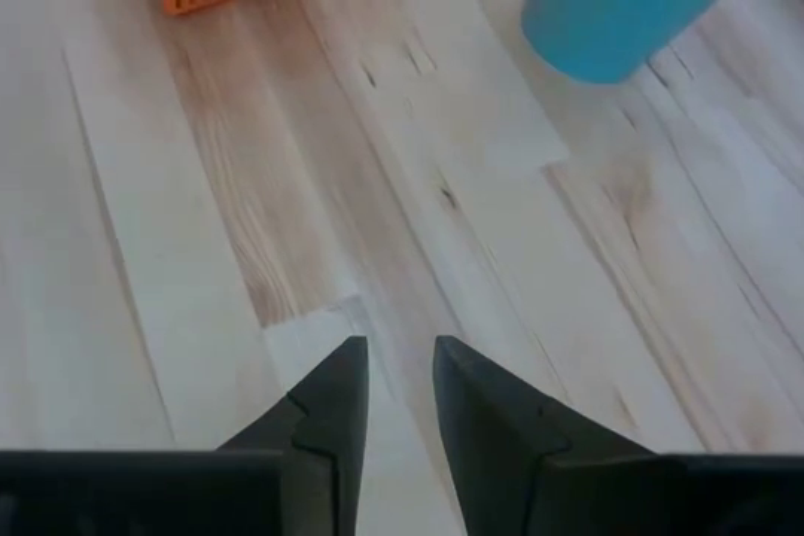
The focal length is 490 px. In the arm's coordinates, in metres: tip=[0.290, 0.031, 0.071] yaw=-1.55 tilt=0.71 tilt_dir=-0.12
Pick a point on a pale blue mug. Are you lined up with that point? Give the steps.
Pale blue mug: pixel (594, 37)
Where the gripper would land if lowered straight down: (358, 391)
Offset right in the picture ≈ 0.116 m
Offset up in the picture ≈ 0.170 m
Picture right, in the arm's axes = (cos(yaw), sin(yaw)) = (cos(-1.55), sin(-1.55)) = (0.021, -1.000)
Picture up, in the arm's axes = (-sin(yaw), cos(yaw)) = (1.000, 0.021)
Move = offset right · picture right + offset up · picture up = 0.116 · (0.021, -1.000) + 0.170 · (1.000, 0.021) = (0.172, -0.112) m
Goal = tip + move = (0.290, 0.031) + (0.172, -0.112) = (0.462, -0.081) m
Distance to move = √(0.172² + (-0.112)²) = 0.205 m
Lined up (within 0.02 m)? 0.205 ≥ 0.02, so no
